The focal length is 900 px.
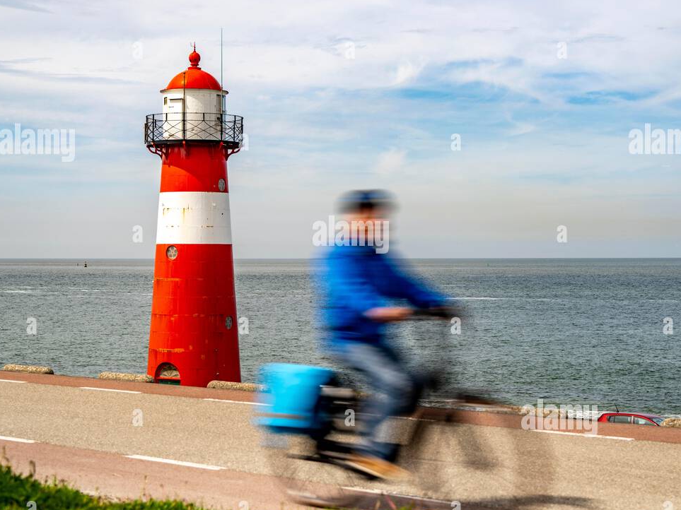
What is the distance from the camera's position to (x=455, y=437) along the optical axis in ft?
20.1

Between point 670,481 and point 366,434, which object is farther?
point 670,481

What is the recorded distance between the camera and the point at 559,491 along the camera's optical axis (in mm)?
7351

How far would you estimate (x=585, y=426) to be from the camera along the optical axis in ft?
34.6

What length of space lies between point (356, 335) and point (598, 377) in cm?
3398

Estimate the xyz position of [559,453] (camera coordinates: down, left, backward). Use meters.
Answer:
(1.98, -2.19, -8.90)

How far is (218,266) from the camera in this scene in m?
20.3

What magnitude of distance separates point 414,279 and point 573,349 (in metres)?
44.4

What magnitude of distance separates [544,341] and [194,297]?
36.1m

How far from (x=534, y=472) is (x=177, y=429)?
4614 mm

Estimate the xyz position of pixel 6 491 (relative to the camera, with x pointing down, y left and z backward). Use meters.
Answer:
(1.59, 2.24, -6.01)

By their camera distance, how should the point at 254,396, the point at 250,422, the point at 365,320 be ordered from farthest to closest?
the point at 254,396
the point at 250,422
the point at 365,320

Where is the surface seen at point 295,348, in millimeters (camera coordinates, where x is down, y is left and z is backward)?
(4844, 2338, -46372)

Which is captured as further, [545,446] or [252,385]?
[252,385]

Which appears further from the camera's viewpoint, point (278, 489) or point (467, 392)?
point (278, 489)

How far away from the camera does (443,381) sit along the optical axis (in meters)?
6.13

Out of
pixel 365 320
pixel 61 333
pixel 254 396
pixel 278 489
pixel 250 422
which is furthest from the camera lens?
pixel 61 333

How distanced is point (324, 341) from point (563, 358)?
39.8m

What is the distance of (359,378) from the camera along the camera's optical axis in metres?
6.42

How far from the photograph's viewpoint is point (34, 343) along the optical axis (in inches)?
1918

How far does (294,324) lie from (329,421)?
56543mm

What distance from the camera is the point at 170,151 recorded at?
20393 mm

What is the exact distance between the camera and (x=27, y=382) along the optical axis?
14.6 metres
